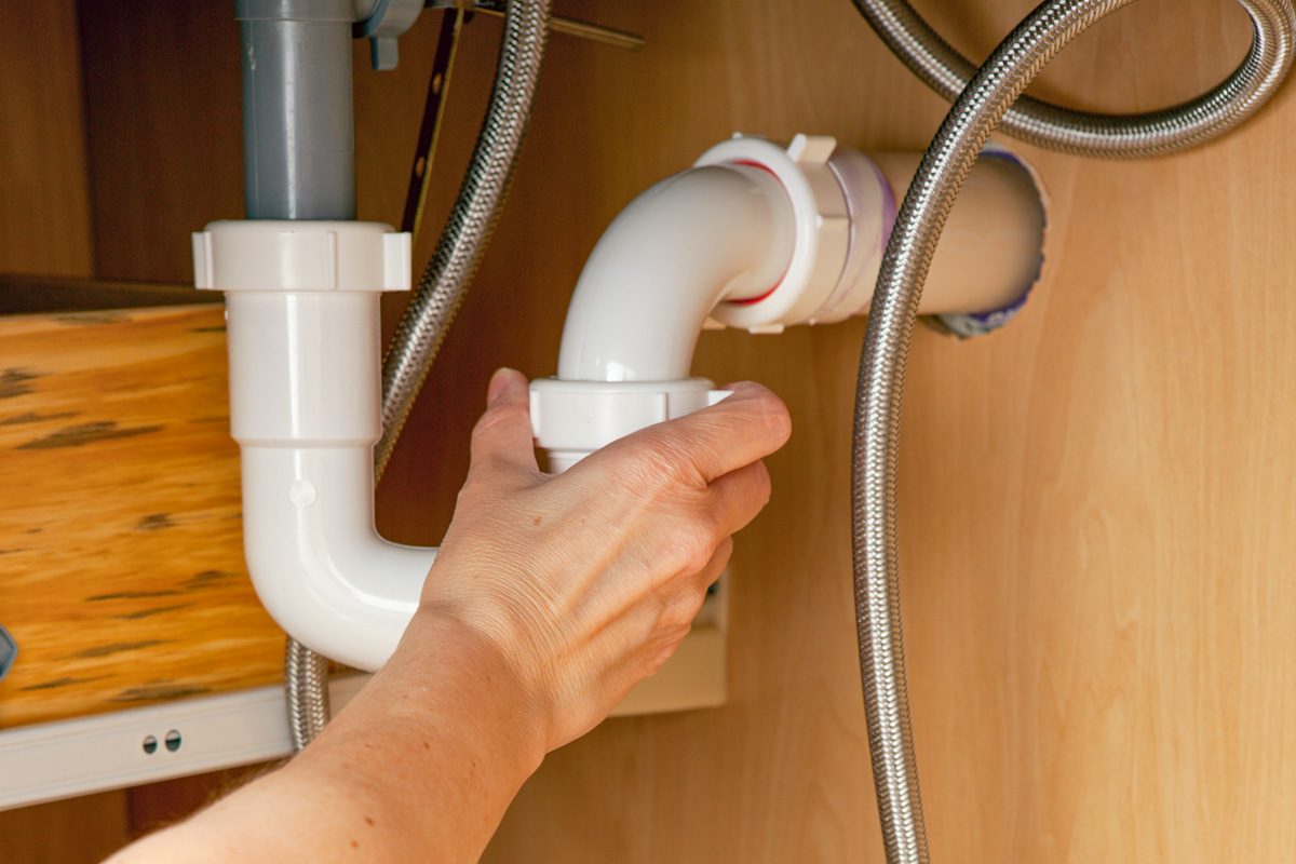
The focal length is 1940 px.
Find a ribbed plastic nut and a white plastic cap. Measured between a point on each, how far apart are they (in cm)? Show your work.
Ribbed plastic nut: pixel (299, 255), depth: about 57.8 cm
White plastic cap: pixel (607, 413), depth: about 58.2 cm
Difference in the image plane: about 10.3 cm
Depth difference = 58.2 - 57.8 = 0.4 cm
Distance = sqrt(difference in the image plane^2 + depth difference^2) = sqrt(10.3^2 + 0.4^2) = 10.3 cm
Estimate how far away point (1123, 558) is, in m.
0.629
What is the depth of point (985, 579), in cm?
68.2
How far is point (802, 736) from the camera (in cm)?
78.0
